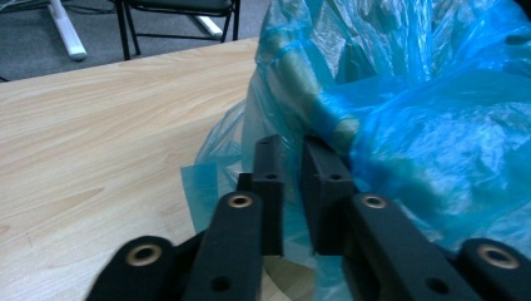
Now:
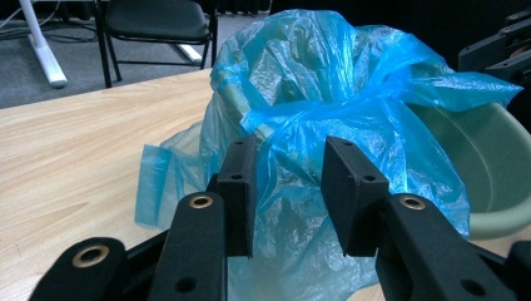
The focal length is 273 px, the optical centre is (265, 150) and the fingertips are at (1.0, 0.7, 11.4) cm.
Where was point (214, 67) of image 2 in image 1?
[263, 30]
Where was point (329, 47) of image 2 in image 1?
[410, 2]
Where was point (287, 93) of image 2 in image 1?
[349, 63]
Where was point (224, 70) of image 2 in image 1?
[279, 33]
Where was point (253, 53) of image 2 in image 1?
[312, 6]
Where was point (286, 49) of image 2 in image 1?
[352, 2]
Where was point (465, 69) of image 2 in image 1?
out of view
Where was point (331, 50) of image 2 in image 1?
[412, 7]
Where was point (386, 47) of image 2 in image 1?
[479, 11]
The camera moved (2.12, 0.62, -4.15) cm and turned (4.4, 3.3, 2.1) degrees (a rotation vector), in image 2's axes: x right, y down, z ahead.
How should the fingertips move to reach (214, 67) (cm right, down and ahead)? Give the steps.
In image 1: (263, 30)
Lens distortion: small
Without the rotation = (263, 30) rotated by (-4.4, -3.3, -2.1) degrees = (244, 54)
Shift in x = 244 - 214 = 30 px
Pixels from centre = 244 - 265 = -21 px
Depth = (focal length · move right - pixels from centre · move ahead) / shift = (273 · 2.12 - (-21) · (-4.15)) / 30 = (578.76 - 87.15) / 30 = 491.61 / 30 = 16.4 cm
Right of the camera = (x - centre x) · depth / focal length = (214 - 265) · 16.4 / 273 = -3.1 cm
Down from the camera = (y - centre y) · depth / focal length = (67 - 150) · 16.4 / 273 = -5.0 cm
Offset = (right, down, depth) - fingertips = (-3.1, -5.0, 16.4) - (1.0, 0.7, 11.4) = (-4.1, -5.7, 5.0) cm
Between the fingers? no
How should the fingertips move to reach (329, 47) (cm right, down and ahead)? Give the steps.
In image 1: (410, 2)
Lens distortion: small
Without the rotation = (410, 2) rotated by (-4.4, -3.3, -2.1) degrees = (381, 27)
Shift in x = 381 - 329 = 52 px
Pixels from centre = 381 - 265 = 116 px
Depth = (focal length · move right - pixels from centre · move ahead) / shift = (273 · 2.12 - 116 · (-4.15)) / 52 = (578.76 - (-481.4)) / 52 = 1060.16 / 52 = 20.4 cm
Right of the camera = (x - centre x) · depth / focal length = (329 - 265) · 20.4 / 273 = 4.8 cm
Down from the camera = (y - centre y) · depth / focal length = (47 - 150) · 20.4 / 273 = -7.7 cm
Offset = (right, down, depth) - fingertips = (4.8, -7.7, 20.4) - (1.0, 0.7, 11.4) = (3.8, -8.4, 9.0) cm
Between the fingers? no
